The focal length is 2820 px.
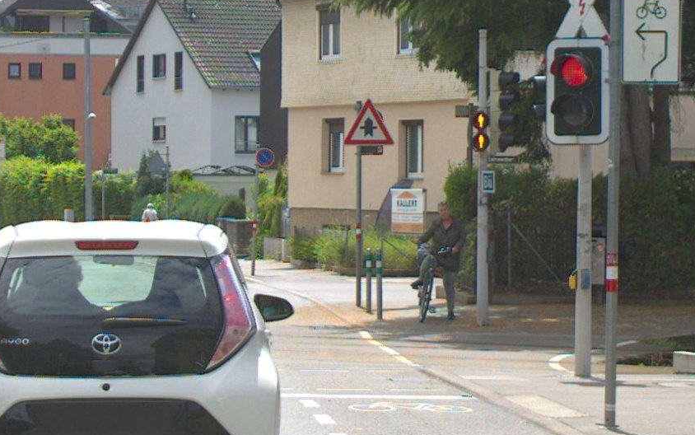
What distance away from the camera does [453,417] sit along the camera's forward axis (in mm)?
21718

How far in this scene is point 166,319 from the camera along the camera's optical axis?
12.7m

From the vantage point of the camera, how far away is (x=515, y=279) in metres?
38.7

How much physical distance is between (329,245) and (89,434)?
181 ft

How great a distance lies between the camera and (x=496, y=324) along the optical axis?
129 ft

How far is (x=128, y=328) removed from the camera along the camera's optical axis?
12535mm

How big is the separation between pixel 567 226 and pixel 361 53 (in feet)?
92.5

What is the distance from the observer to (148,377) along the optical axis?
12646mm

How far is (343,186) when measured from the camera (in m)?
70.8

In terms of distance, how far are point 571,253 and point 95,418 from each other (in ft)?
98.1

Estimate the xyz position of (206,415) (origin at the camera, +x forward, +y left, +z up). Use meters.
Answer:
(12.62, 0.63, -0.88)

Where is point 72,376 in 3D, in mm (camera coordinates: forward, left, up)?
(12598, 1234, -710)

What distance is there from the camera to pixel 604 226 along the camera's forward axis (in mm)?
41953

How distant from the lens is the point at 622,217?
41807 millimetres

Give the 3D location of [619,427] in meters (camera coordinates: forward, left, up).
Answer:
(20.09, -1.92, -1.48)
